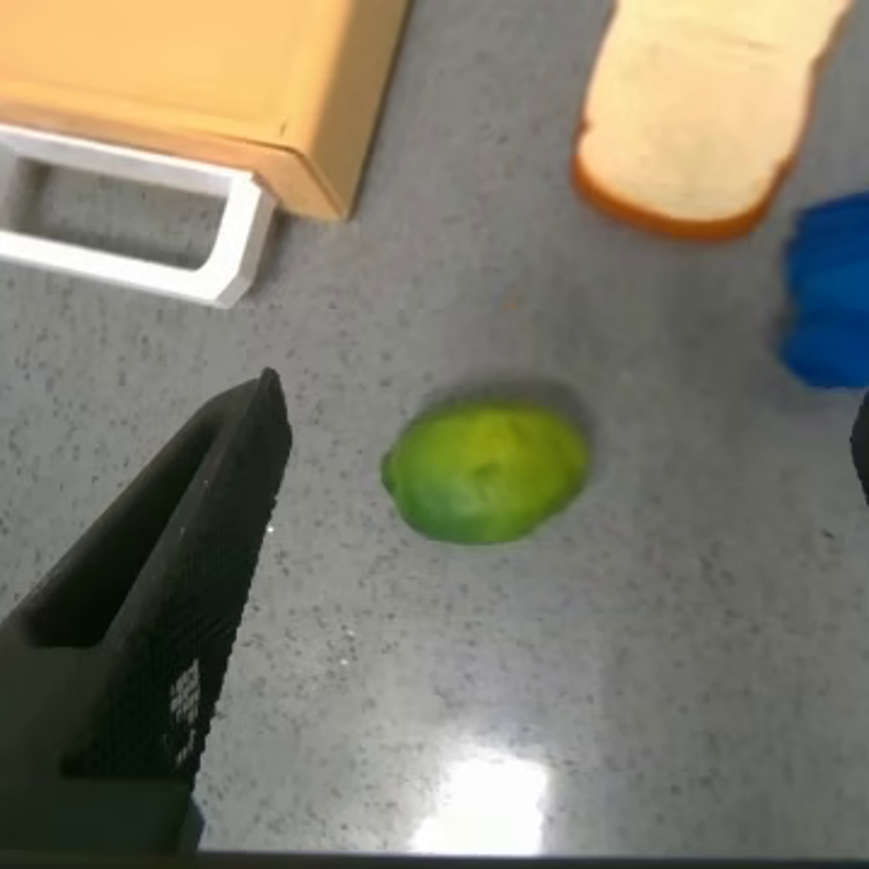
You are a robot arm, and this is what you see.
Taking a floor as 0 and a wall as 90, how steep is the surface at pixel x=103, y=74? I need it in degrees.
2 degrees

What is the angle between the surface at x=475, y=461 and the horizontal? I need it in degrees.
1 degree

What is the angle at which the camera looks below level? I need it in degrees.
77 degrees

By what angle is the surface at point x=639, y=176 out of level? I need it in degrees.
2 degrees

